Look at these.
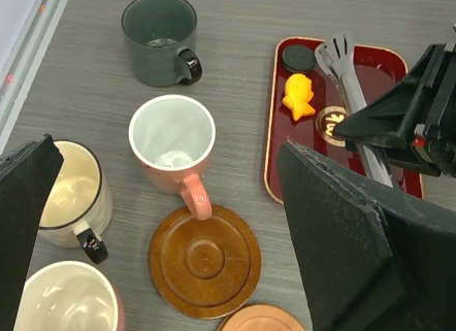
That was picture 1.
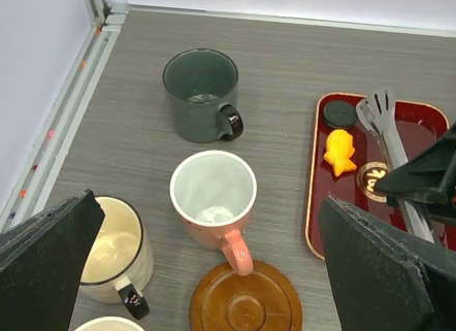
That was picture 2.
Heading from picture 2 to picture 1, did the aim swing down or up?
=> Down.
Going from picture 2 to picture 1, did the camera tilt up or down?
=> Down.
